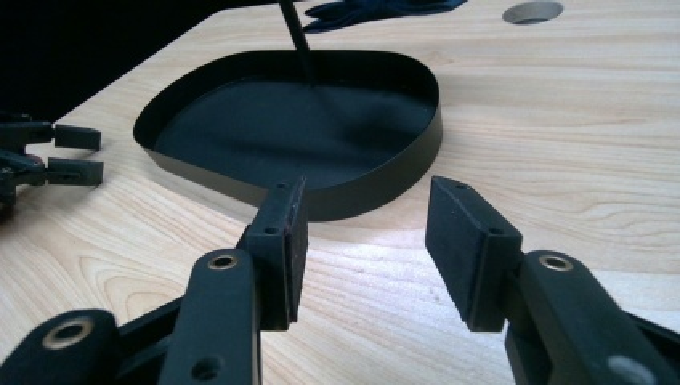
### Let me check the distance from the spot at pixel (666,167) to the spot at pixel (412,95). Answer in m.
0.160 m.

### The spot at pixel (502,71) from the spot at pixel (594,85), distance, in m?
0.063 m.

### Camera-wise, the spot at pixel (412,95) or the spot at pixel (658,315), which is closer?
The spot at pixel (658,315).

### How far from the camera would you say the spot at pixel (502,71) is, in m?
0.270 m.

